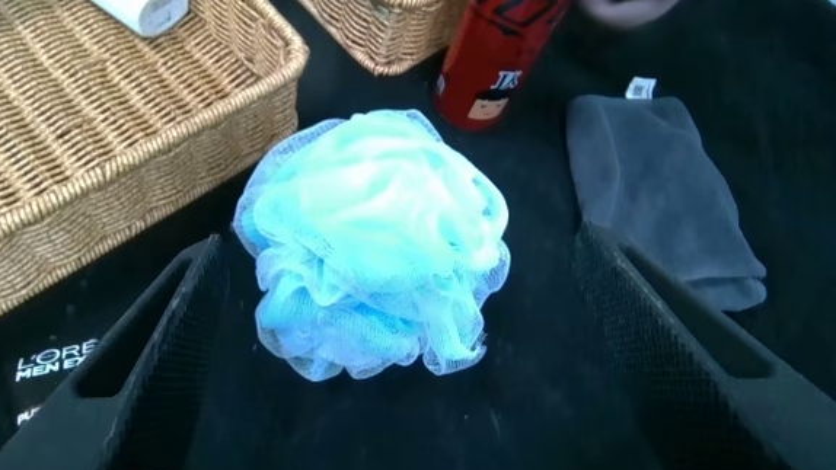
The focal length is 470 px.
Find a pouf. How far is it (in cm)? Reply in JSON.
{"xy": [372, 240], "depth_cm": 20.3}
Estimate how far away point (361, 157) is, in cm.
21.8
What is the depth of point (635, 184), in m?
0.345
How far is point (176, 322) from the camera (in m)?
0.090
